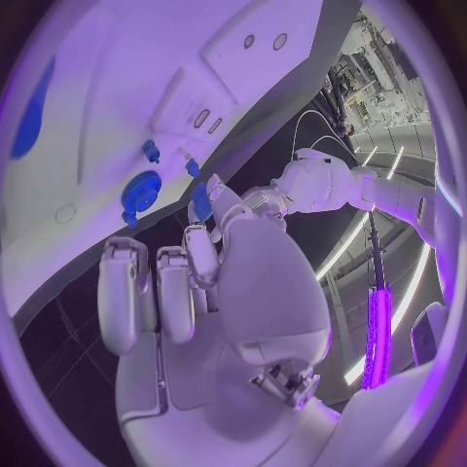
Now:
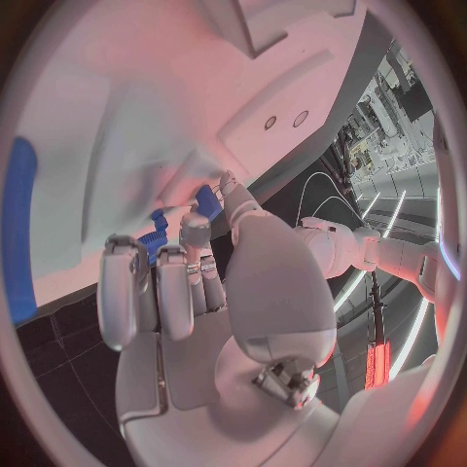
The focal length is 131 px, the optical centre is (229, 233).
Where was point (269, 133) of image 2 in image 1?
[249, 53]
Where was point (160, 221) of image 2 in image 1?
[151, 150]
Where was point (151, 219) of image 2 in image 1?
[143, 151]
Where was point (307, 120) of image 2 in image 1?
[288, 45]
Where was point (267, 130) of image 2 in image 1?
[247, 49]
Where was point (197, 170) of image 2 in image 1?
[184, 89]
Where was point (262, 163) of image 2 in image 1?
[248, 91]
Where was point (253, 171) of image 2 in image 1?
[240, 99]
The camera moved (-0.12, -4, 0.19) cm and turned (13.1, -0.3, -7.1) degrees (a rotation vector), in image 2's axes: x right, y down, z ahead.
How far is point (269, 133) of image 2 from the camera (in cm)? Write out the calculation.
Match in image 1: (249, 53)
Lens distortion: too large to triangulate
Depth: about 11.0 cm
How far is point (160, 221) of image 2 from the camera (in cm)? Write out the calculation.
Match in image 1: (151, 150)
Lens distortion: too large to triangulate
Depth: about 12.3 cm
